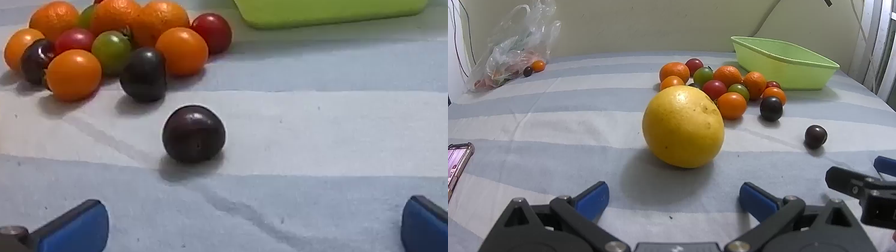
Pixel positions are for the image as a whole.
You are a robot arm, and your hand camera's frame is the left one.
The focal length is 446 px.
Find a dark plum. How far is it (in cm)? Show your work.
Position in the image: (194, 133)
Edge pixels: (161, 137), (225, 131)
Apparent size = √((225 - 161)² + (137 - 131)²) = 64 px
Physical size ≈ 2.7 cm
Distance from the camera = focal length · physical size / apparent size = 446 · 2.7 / 64 = 18.8 cm
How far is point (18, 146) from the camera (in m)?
0.210
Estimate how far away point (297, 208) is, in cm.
15.7
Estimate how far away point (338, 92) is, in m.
0.219
